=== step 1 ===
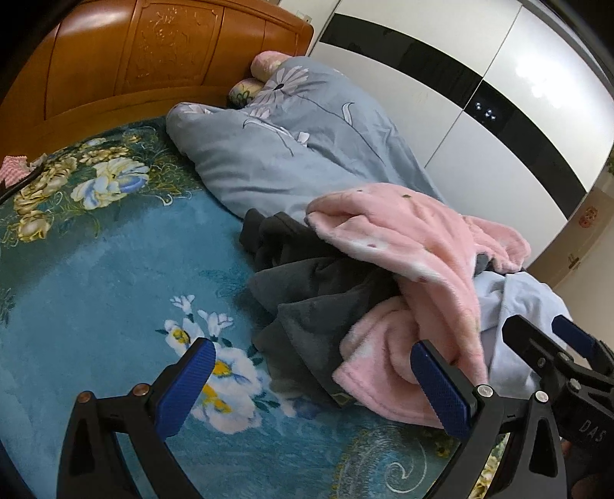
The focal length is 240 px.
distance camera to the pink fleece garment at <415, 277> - 6.8 inches
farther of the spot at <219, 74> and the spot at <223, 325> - the spot at <219, 74>
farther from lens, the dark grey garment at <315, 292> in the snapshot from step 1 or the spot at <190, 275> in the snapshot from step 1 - the spot at <190, 275> in the snapshot from step 1
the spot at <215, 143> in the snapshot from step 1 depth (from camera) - 15.1 inches
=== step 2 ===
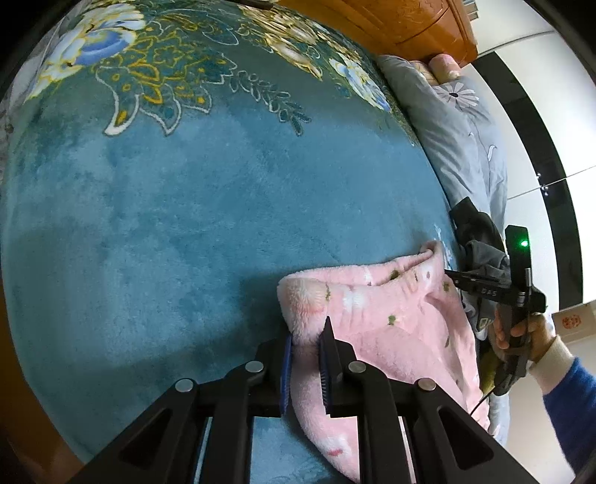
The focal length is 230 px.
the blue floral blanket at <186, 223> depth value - 4.8 inches
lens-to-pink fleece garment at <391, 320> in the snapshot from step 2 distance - 7.1 inches
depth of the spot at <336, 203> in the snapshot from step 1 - 10.7 inches
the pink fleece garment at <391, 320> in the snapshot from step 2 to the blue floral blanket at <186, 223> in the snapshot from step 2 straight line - 6.8 inches
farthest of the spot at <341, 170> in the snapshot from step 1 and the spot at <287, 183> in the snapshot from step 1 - the spot at <341, 170> in the snapshot from step 1
